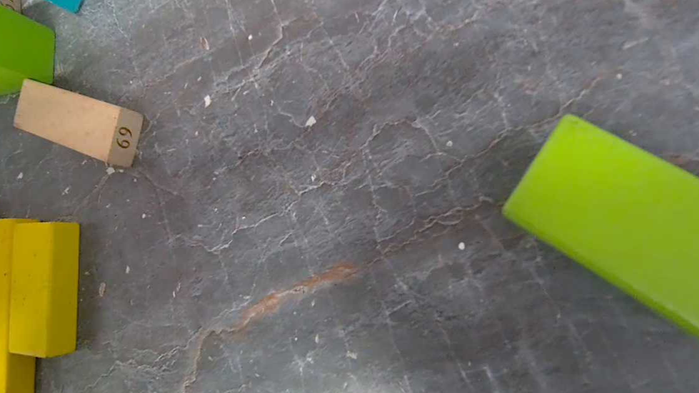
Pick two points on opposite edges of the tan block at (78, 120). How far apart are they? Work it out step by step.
Physical span ~ 2.4 cm
Edge pixels: (70, 147), (86, 96)
Span in the image = sqrt((86 - 70)**2 + (147 - 96)**2) = 53 px
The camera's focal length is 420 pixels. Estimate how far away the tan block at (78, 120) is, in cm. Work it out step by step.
Depth = focal length * physical span / span in the image = 420 * 2.4 / 53 = 19.0 cm
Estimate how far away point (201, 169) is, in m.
0.188
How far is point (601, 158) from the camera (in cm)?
10.3
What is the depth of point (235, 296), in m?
0.176
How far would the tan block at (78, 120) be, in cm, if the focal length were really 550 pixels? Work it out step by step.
Depth = focal length * physical span / span in the image = 550 * 2.4 / 53 = 24.9 cm
